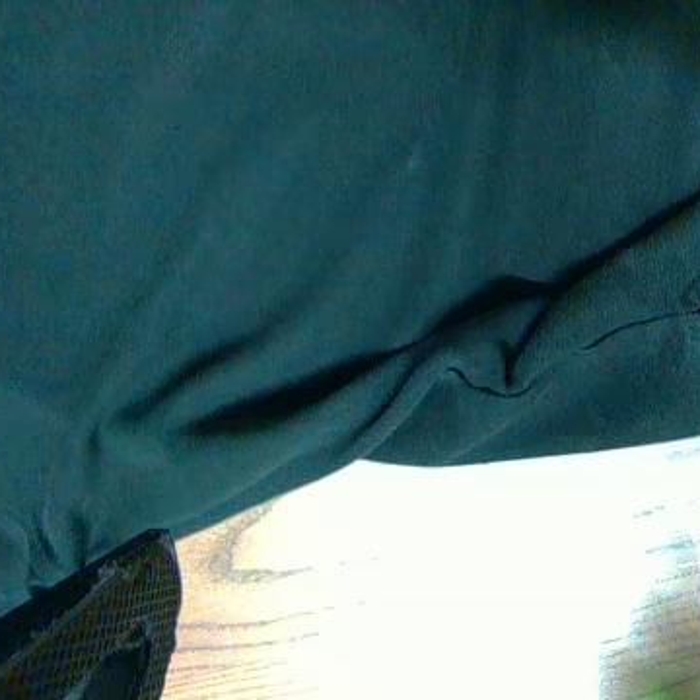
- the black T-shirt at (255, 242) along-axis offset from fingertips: 171 millimeters.
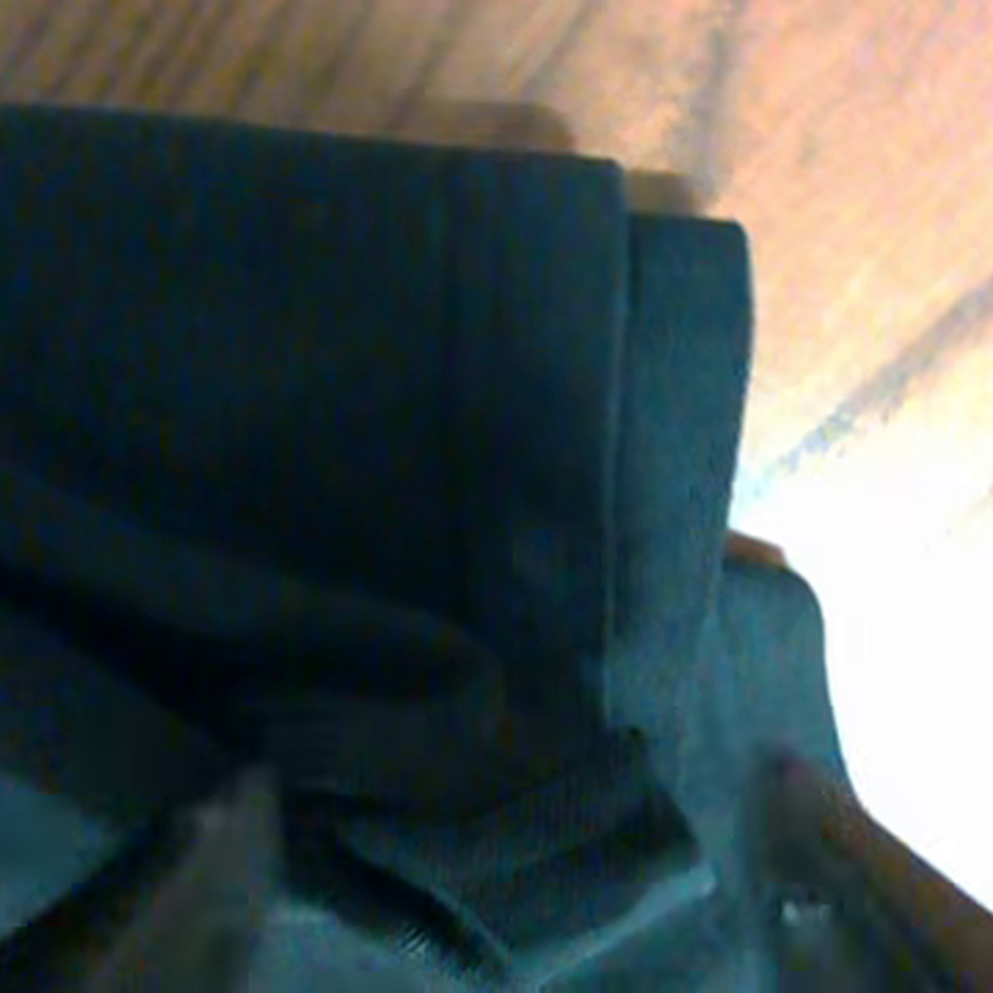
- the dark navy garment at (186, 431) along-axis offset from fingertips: 31 millimeters.
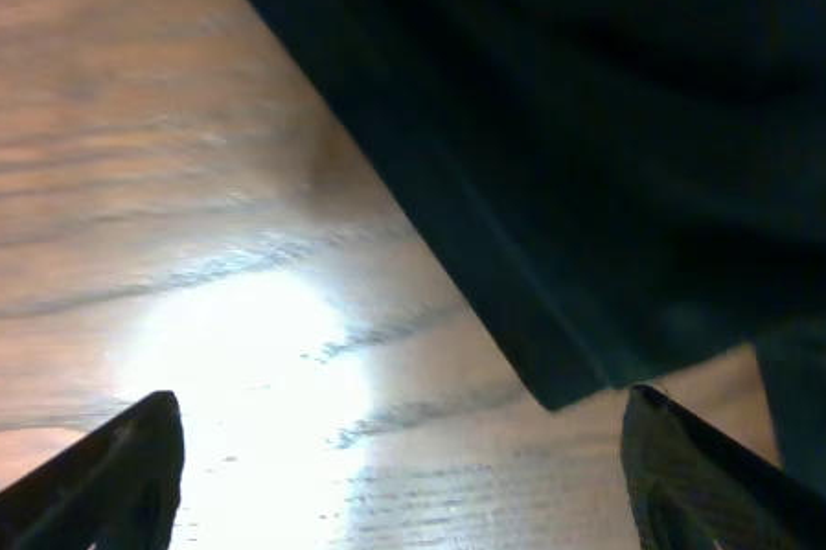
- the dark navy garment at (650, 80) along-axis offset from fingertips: 56 millimeters.
